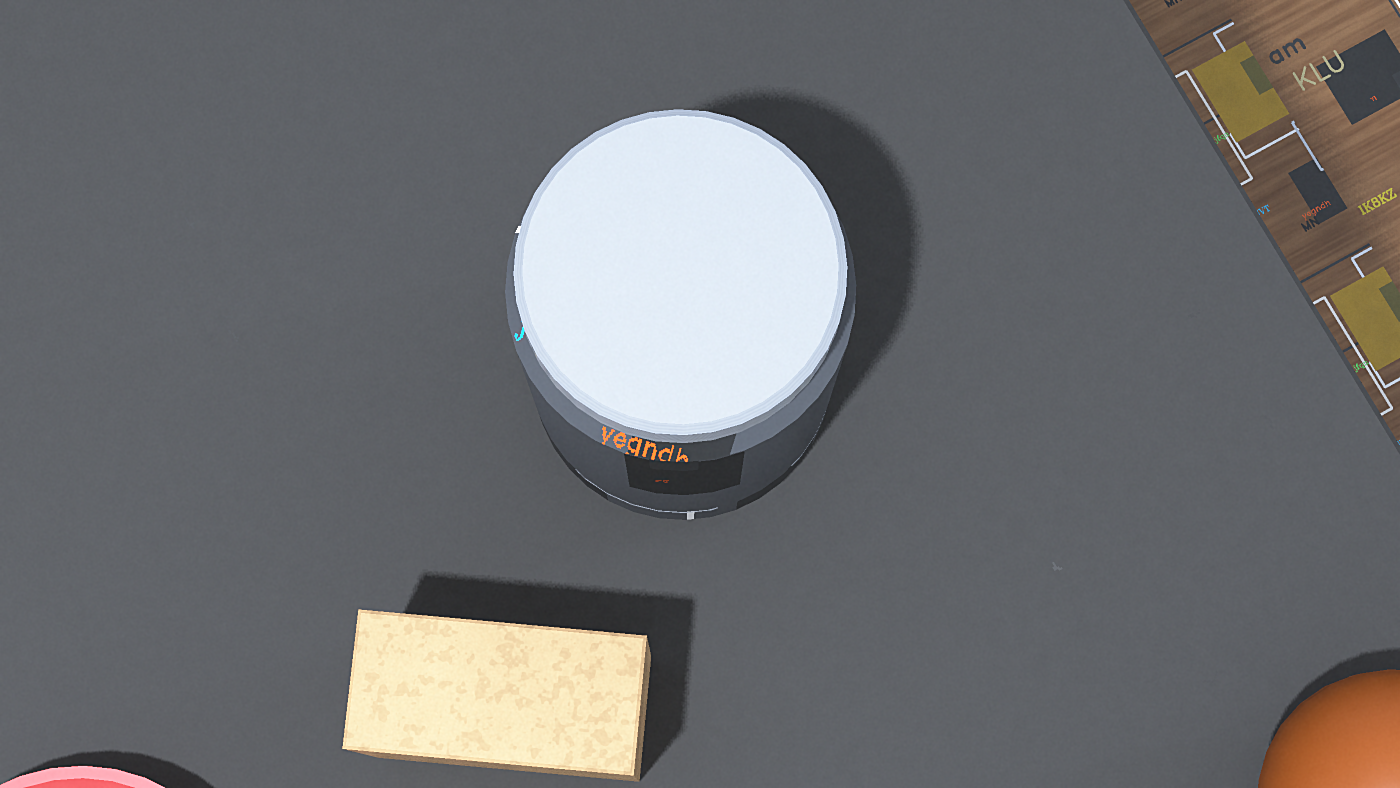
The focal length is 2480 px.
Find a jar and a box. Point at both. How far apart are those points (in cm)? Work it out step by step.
Jar: at (681, 311), depth ≈ 53.0 cm
Box: at (498, 695), depth ≈ 57.3 cm
Offset in the image plane ≈ 9.7 cm
Depth offset = 57.3 - 53.0 = 4.3 cm
Distance = √(offset in the image plane² + depth offset²) = √(9.7² + 4.3²) = 10.6 cm
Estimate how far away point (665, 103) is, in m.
0.671
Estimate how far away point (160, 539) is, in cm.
64.9
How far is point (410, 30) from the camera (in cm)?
67.4
